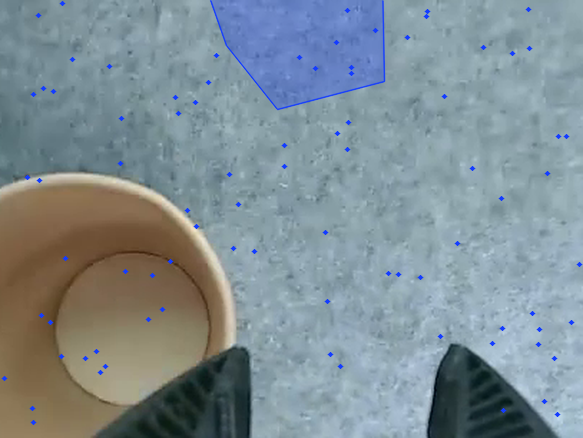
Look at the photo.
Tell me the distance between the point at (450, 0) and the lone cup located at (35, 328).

18.3 cm.

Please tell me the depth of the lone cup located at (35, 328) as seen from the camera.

20.3 cm.

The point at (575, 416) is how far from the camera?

22.7 cm.

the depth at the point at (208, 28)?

23.5 cm.

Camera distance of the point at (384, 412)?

22.5 cm.

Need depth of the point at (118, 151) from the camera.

23.0 cm.

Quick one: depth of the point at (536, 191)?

23.4 cm.

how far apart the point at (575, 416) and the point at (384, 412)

6.8 cm.

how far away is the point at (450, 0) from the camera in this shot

23.9 cm.

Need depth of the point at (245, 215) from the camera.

22.9 cm.

